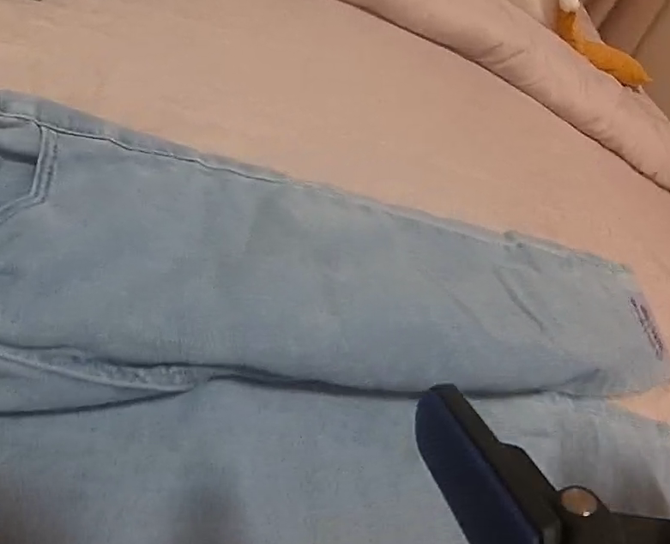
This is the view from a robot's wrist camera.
Operator: Straight-line distance, the spot at pixel column 477, row 323 to the pink bed at column 245, row 57? In millimetres, please.
Robot: About 289mm apart.
Operator: Estimate the distance between the camera and the pink bed at column 245, row 57. In millimetres, please.
Robot: The camera is 419mm from the pink bed at column 245, row 57.
Operator: Quick check: how far is the spot at pixel column 395, row 352 from the spot at pixel column 524, row 299? In millimetres, please.
Robot: Around 144mm, point to point.
